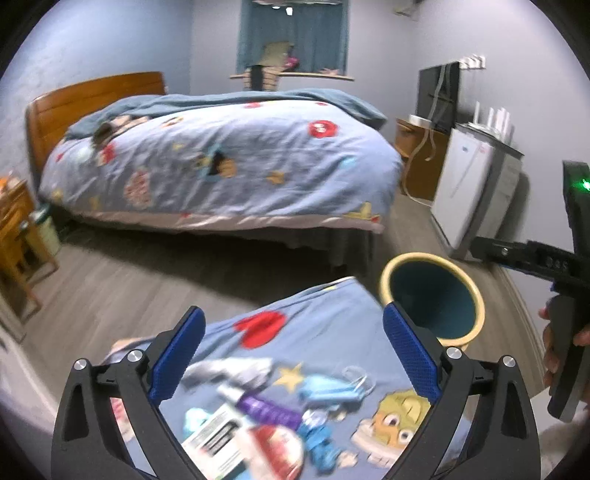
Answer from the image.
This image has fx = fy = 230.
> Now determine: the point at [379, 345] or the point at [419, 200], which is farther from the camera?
point at [419, 200]
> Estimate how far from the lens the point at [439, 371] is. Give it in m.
0.060
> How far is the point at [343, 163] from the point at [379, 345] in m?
0.384
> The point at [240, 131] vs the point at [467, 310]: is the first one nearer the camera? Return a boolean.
false
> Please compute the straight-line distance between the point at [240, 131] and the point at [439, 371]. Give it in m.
0.654
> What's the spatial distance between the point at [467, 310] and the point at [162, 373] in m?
0.581
